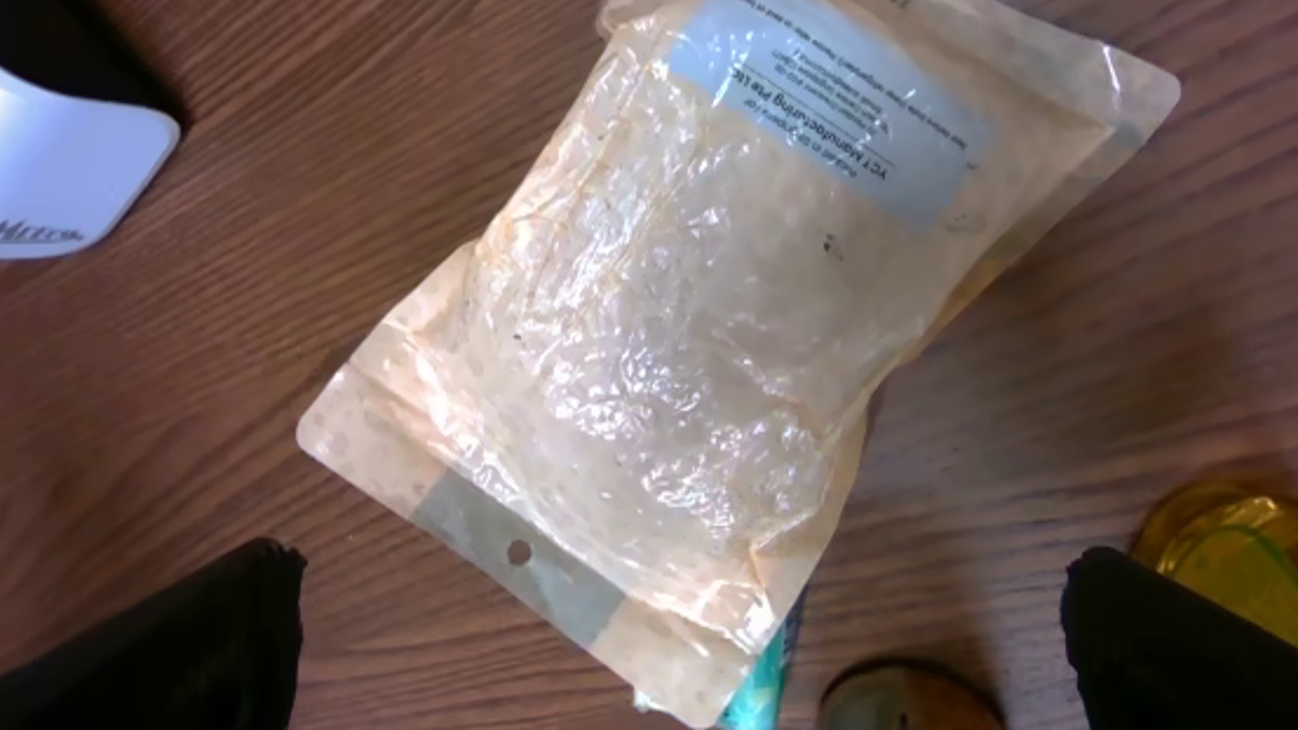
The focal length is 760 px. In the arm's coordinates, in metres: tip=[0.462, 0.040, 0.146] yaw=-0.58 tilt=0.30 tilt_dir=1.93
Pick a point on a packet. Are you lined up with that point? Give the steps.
Packet: pixel (841, 130)
Spot straight below the gripper: (808, 335)
Error right in the picture ≈ 0.006 m
Error up in the picture ≈ 0.052 m
Picture right, in the arm's axes = (cos(yaw), sin(yaw)) = (cos(-0.58), sin(-0.58)) = (0.836, -0.548)
Picture up, in the arm's axes = (-sin(yaw), cos(yaw)) = (0.548, 0.836)
Move = error right * picture right + error up * picture up = 0.006 * (0.836, -0.548) + 0.052 * (0.548, 0.836) = (0.034, 0.040) m
Goal = tip + move = (0.462, 0.040) + (0.034, 0.040) = (0.496, 0.080) m
Length of the move = sqrt(0.034^2 + 0.040^2) = 0.052 m
Lined up (within 0.02 m)? 0.052 >= 0.02, so no
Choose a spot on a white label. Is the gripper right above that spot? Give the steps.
White label: pixel (785, 59)
Spot straight below the gripper: (808, 335)
Error right in the picture ≈ -0.008 m
Error up in the picture ≈ 0.069 m
Picture right, in the arm's axes = (cos(yaw), sin(yaw)) = (cos(-0.58), sin(-0.58)) = (0.836, -0.548)
Picture up, in the arm's axes = (-sin(yaw), cos(yaw)) = (0.548, 0.836)
Move = error right * picture right + error up * picture up = -0.008 * (0.836, -0.548) + 0.069 * (0.548, 0.836) = (0.031, 0.062) m
Goal = tip + move = (0.462, 0.040) + (0.031, 0.062) = (0.493, 0.102) m
Length of the move = sqrt(0.031^2 + 0.062^2) = 0.069 m
Lined up (within 0.02 m)? 0.069 >= 0.02, so no
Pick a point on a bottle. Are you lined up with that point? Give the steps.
Bottle: pixel (1233, 541)
Spot straight below the gripper: (808, 335)
Error right in the picture ≈ 0.111 m
Error up in the picture ≈ -0.051 m
Picture right, in the arm's axes = (cos(yaw), sin(yaw)) = (cos(-0.58), sin(-0.58)) = (0.836, -0.548)
Picture up, in the arm's axes = (-sin(yaw), cos(yaw)) = (0.548, 0.836)
Move = error right * picture right + error up * picture up = 0.111 * (0.836, -0.548) + (-0.051) * (0.548, 0.836) = (0.065, -0.103) m
Goal = tip + move = (0.462, 0.040) + (0.065, -0.103) = (0.527, -0.063) m
Length of the move = sqrt(0.065^2 + (-0.103)^2) = 0.122 m
Lined up (within 0.02 m)? 0.122 >= 0.02, so no
